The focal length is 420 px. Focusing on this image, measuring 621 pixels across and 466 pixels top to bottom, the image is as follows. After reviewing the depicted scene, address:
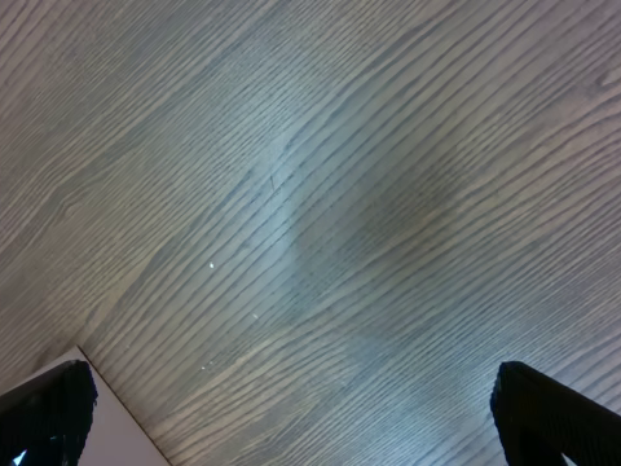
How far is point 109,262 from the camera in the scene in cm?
36.8

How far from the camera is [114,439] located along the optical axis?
0.351m

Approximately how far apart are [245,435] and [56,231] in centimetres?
25.4

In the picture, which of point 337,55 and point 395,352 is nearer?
point 337,55

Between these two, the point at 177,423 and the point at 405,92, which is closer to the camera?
the point at 405,92

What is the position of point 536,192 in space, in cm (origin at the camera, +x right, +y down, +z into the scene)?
(17.5, -3.2, 33.5)

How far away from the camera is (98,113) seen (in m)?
0.351

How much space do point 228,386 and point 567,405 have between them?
0.342 metres

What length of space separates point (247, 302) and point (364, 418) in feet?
0.473

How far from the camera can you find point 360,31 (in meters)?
0.329

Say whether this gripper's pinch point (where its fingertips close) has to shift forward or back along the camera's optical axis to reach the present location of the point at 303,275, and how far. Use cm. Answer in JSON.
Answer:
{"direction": "forward", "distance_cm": 26.2}

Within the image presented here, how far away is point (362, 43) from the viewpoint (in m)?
0.330

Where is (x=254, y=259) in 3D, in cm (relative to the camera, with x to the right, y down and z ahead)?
(-4.9, 2.3, 35.8)

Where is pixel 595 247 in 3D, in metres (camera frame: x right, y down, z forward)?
(0.222, 0.012, 0.338)

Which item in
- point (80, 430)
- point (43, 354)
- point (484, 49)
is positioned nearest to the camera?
point (80, 430)

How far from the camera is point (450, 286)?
350 mm

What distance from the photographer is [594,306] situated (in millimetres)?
344

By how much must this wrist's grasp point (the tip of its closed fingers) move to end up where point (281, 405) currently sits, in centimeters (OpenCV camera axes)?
(-2.1, 12.0, 27.9)

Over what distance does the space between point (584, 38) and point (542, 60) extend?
3.2cm

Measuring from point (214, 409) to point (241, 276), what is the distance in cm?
12.9

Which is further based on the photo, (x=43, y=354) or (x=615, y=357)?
(x=43, y=354)

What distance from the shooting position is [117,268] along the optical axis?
14.49 inches

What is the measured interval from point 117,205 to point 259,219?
5.04 inches

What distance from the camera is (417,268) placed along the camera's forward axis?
0.350 meters

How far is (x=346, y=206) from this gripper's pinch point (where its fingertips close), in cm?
26.1

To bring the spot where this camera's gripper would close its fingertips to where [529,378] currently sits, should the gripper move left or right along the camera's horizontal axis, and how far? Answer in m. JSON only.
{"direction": "right", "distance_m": 0.048}

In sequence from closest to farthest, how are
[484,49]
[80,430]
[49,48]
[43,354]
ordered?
[80,430] < [484,49] < [49,48] < [43,354]
